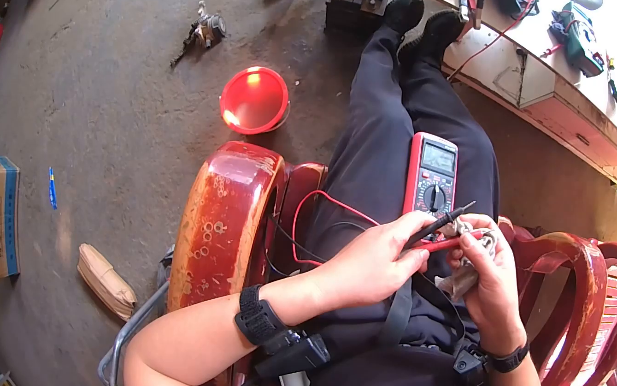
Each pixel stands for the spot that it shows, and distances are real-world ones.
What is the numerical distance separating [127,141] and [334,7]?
85.4 cm

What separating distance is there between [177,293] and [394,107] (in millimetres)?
428

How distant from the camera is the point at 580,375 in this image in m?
0.581

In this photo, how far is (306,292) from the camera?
9.05 inches

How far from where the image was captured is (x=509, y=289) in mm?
229

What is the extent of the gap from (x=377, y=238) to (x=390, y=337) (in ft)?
0.689

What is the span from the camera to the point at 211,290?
0.917 feet

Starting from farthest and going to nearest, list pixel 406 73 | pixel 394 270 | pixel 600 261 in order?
pixel 406 73
pixel 600 261
pixel 394 270

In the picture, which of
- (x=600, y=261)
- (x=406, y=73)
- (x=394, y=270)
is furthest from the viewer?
(x=406, y=73)

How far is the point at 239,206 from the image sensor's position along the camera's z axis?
0.296m

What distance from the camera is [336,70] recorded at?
853 mm

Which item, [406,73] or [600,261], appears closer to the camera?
[600,261]

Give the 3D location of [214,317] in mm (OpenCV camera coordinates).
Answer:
(-90, 110, 232)

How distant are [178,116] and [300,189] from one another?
609 millimetres

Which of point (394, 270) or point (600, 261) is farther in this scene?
point (600, 261)

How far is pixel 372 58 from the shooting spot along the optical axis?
0.639m

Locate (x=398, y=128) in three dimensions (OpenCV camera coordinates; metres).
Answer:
(0.146, -0.106, 0.443)

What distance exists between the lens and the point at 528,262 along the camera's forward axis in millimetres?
465

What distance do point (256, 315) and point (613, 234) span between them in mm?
1744

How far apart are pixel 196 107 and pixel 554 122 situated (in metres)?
1.242

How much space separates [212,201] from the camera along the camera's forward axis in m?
0.293

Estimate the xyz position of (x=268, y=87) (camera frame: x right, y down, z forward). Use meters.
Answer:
(-0.124, -0.298, 0.773)
